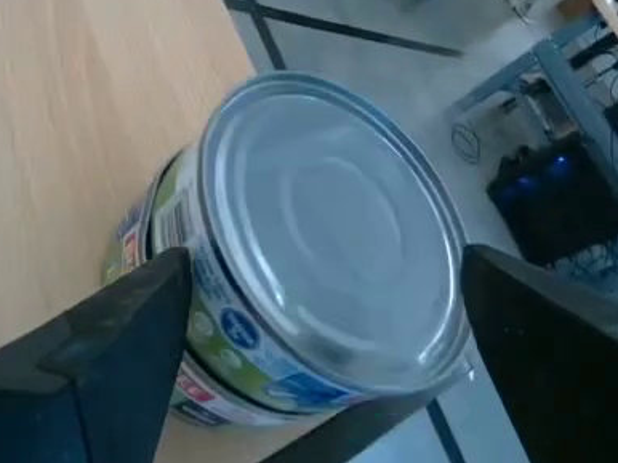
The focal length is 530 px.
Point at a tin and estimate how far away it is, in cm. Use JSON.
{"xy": [304, 285], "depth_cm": 10.5}
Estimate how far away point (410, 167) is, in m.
0.146
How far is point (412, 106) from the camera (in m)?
2.387
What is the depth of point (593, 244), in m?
2.202
